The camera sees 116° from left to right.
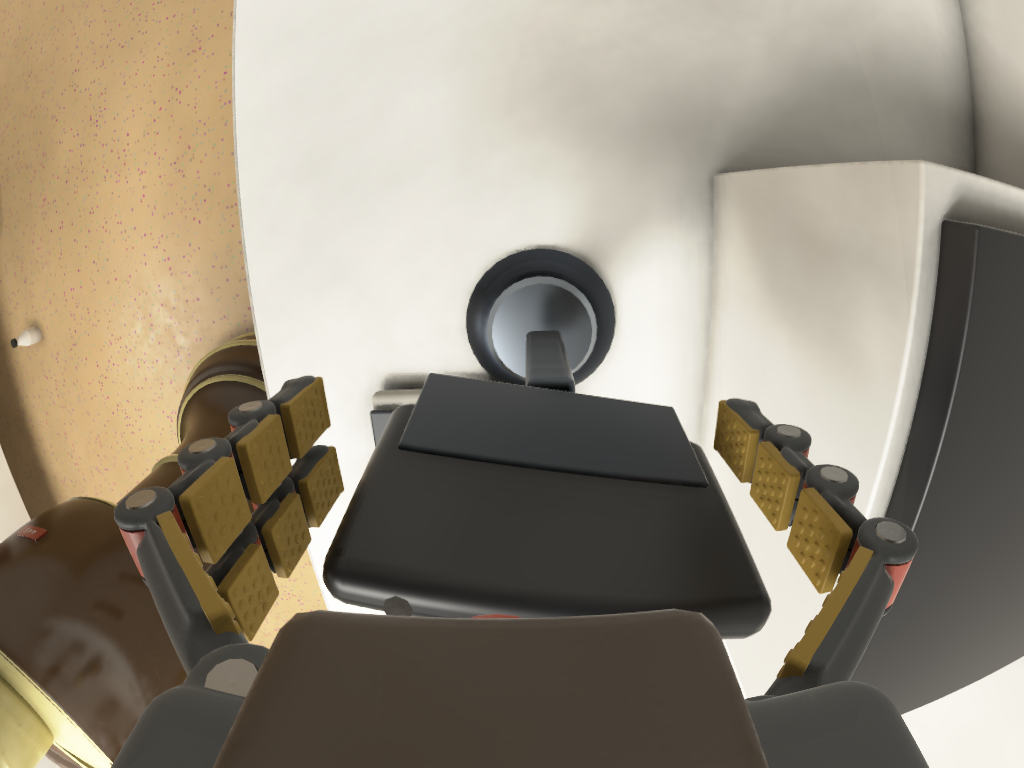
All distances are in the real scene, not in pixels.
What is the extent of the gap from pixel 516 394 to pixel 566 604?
4.08 inches

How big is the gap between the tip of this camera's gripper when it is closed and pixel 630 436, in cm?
4.8

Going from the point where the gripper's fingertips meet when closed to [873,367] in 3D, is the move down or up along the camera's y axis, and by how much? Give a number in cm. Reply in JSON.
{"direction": "up", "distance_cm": 2.2}

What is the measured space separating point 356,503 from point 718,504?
11.8 cm

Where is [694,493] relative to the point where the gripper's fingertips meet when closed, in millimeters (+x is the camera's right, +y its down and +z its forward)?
(60, 22, -2)

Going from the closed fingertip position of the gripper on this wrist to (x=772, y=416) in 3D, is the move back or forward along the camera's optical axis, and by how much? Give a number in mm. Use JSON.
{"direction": "forward", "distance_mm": 96}

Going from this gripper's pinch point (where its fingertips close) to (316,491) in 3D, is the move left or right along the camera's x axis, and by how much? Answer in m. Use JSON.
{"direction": "left", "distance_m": 0.067}

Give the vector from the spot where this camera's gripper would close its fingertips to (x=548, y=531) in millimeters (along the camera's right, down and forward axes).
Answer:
(7, 27, -27)

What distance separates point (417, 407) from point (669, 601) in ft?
0.372

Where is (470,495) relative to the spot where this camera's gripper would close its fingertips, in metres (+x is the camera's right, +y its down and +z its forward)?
(-0.016, 0.018, -0.017)

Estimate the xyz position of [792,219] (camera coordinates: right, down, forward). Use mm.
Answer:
(145, -85, 225)

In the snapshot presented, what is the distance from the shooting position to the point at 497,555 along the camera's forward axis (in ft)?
0.427

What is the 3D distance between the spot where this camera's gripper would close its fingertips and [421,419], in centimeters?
3.9

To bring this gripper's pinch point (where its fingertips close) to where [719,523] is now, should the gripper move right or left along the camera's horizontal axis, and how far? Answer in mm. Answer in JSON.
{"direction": "right", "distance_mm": 64}

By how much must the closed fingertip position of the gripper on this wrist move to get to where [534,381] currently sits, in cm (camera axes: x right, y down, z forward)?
(0.6, -1.7, 5.4)

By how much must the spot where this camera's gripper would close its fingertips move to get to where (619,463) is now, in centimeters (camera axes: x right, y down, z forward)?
(3.4, 1.2, 0.5)

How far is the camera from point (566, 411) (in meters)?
0.202

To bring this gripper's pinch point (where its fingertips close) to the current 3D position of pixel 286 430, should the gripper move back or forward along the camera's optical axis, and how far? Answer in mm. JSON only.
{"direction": "back", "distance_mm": 27}

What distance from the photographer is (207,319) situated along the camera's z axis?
4.098 ft

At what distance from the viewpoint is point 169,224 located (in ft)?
3.786
